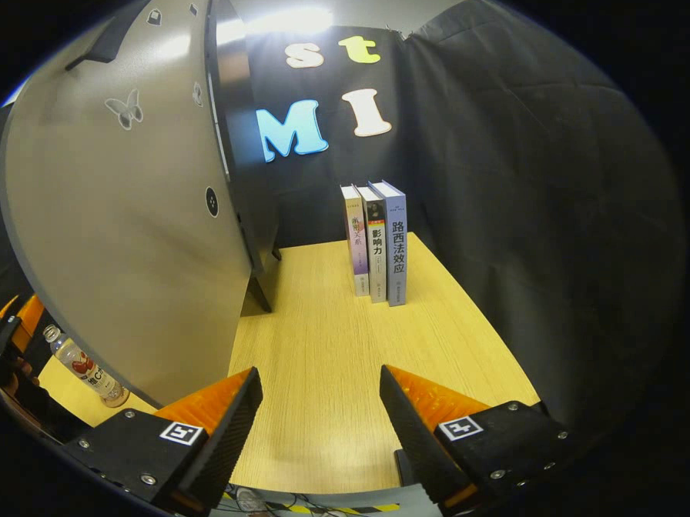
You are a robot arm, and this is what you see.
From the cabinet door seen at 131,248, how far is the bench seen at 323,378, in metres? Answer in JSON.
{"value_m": 0.331}
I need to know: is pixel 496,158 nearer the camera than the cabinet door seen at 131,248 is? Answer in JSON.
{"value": false}
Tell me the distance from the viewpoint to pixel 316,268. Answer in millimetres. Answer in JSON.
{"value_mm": 632}
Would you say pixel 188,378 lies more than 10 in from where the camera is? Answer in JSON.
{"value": false}
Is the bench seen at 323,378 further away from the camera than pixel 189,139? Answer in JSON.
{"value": true}
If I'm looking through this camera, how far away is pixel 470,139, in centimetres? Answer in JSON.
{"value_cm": 71.9}
